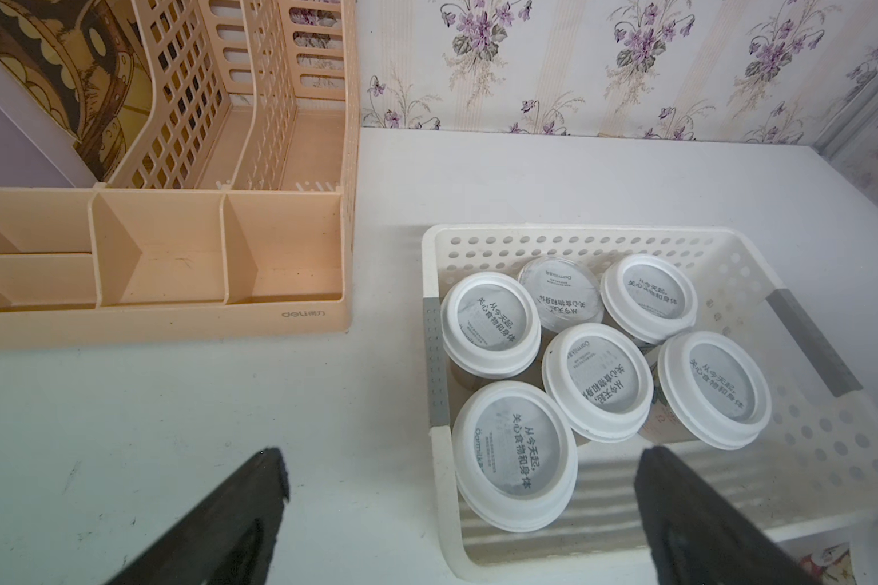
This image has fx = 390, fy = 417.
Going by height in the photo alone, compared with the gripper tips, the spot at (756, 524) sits lower.
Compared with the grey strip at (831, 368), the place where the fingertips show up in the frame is lower.
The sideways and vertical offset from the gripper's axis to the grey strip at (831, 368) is 262mm to the right and 108mm down.
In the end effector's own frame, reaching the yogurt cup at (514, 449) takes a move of 29mm to the right, 107mm down and 85mm forward.
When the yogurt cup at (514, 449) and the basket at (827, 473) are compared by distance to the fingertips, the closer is the yogurt cup.
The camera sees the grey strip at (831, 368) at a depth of 274mm.
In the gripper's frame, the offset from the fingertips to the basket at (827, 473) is 258mm to the right, 169mm down and 113mm forward.
